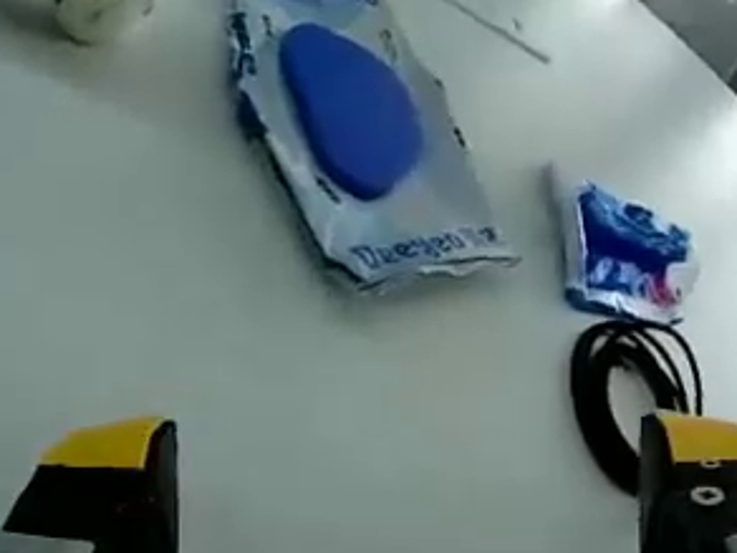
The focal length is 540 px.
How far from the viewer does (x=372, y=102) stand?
0.880ft

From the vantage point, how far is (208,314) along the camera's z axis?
7.32 inches

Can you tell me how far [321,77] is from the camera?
0.838ft

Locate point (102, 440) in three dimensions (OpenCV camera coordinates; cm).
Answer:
(-5.5, 3.6, 9.8)

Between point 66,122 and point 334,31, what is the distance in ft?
0.52

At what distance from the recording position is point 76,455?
0.09 meters

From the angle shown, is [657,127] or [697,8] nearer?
[657,127]

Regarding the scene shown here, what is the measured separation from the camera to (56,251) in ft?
0.54

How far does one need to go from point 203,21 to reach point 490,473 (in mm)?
259

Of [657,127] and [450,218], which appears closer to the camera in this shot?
[450,218]

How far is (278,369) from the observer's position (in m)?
0.19

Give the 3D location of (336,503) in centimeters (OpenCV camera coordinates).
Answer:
(-1.2, 8.1, 17.8)

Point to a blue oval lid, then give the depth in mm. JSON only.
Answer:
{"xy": [349, 114], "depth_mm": 255}

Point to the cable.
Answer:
(629,397)

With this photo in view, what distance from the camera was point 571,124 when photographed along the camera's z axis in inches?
16.22

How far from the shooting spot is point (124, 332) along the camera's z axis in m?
0.17

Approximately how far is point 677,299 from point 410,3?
1.000ft

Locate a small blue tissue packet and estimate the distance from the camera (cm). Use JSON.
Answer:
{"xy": [627, 251], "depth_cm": 32.5}

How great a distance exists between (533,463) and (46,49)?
0.29m

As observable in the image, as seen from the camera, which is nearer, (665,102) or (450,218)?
(450,218)
